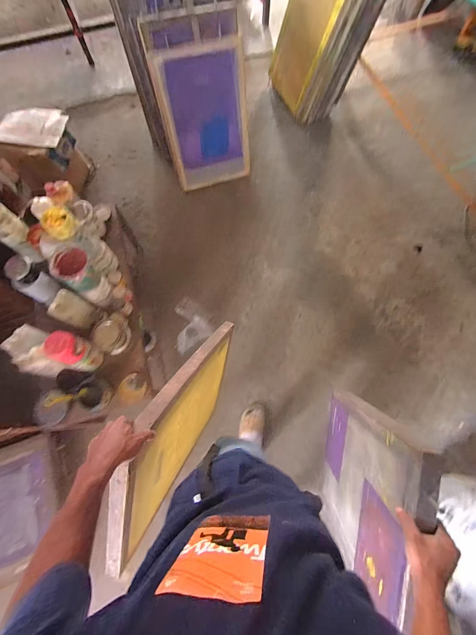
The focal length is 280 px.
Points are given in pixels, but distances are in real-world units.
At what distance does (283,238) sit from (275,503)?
146.2 cm

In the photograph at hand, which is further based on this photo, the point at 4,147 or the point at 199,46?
the point at 4,147

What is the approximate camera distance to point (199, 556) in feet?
0.820

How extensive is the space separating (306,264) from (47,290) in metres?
1.271

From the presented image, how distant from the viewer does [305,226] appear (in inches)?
65.75

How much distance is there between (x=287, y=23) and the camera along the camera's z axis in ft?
5.888

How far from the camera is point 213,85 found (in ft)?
4.805

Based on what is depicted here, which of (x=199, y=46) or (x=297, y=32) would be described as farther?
(x=297, y=32)

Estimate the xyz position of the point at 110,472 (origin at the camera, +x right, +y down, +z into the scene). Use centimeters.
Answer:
(-20.4, 24.7, 44.6)

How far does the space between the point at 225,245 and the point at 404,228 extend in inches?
42.22

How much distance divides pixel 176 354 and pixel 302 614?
50.59 inches

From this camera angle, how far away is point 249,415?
1326 millimetres

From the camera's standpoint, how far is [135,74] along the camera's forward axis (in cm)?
154.8

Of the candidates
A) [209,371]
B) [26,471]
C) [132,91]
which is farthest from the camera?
[132,91]

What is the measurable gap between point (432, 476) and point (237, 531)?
441 mm

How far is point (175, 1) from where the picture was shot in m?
1.318

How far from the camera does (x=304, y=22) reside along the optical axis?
5.552 feet

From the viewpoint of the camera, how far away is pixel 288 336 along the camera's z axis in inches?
58.56

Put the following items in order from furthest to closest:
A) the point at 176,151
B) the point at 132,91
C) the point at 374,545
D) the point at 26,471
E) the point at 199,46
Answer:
the point at 132,91, the point at 176,151, the point at 199,46, the point at 26,471, the point at 374,545

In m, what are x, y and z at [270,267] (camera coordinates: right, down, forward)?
(0.187, -0.285, 1.586)

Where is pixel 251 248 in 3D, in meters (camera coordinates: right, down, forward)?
(0.082, -0.410, 1.651)

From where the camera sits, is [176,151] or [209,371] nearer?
[209,371]

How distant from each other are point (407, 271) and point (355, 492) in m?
1.281
